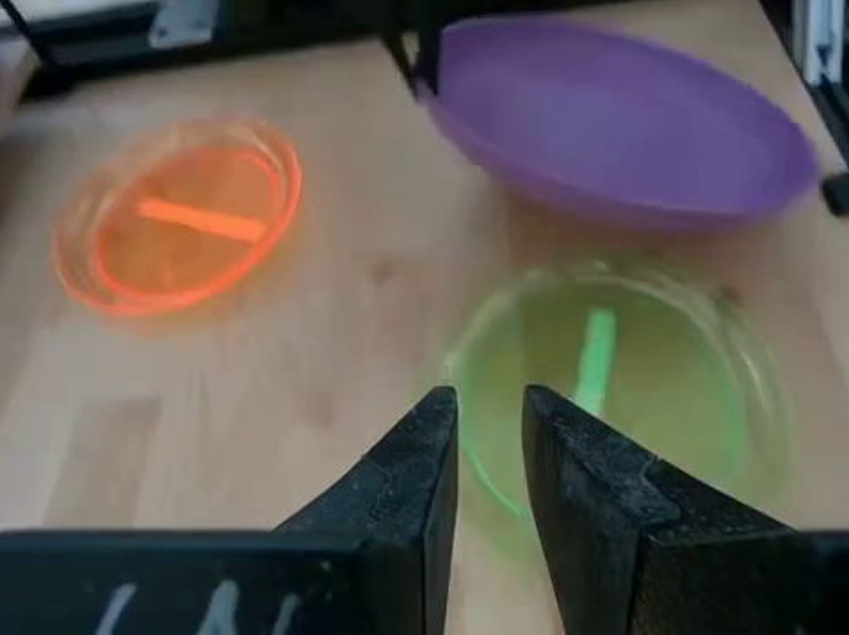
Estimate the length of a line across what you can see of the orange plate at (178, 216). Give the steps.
Physical size ≈ 15.9 cm
Opposite edges: (57, 272), (297, 164)
Size in pixels = √((297 - 57)² + (272 - 164)²) = 263 px
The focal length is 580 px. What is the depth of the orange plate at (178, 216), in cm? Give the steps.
Distance from the camera = focal length × physical size / size in pixels = 580 × 15.9 / 263 = 35.1 cm
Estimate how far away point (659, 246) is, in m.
0.302
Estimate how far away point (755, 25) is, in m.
0.382
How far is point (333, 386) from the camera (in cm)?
28.8
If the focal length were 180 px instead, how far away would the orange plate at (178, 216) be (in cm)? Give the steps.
Distance from the camera = focal length × physical size / size in pixels = 180 × 15.9 / 263 = 10.9 cm
